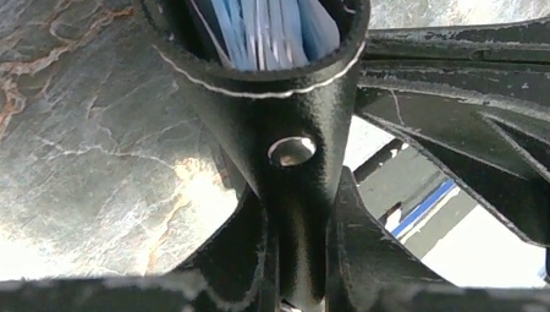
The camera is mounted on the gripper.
How far back from the lens is the point at (x=60, y=63)? Answer in centimetres. No need to be exact.

11

I'm trying to figure out if the point at (x=33, y=140) or the point at (x=313, y=23) is closer to the camera. Which?

point at (x=313, y=23)

Give the 3D distance separating the point at (x=444, y=110) and the point at (x=485, y=244). Answer in centimetres. No need to be exact.

32

Find the distance between the point at (x=368, y=108) and the camera. Answer in centimetres. No need to be exact.

12

Guess how far the point at (x=485, y=244) is from the lens. Answer in centimetres. No need to be exact.

40

Could you check if the point at (x=444, y=110) is closer to the camera than 20 centimeters? Yes or no?

yes

depth from camera for the point at (x=66, y=109)
Answer in centimetres. No need to be exact.

12

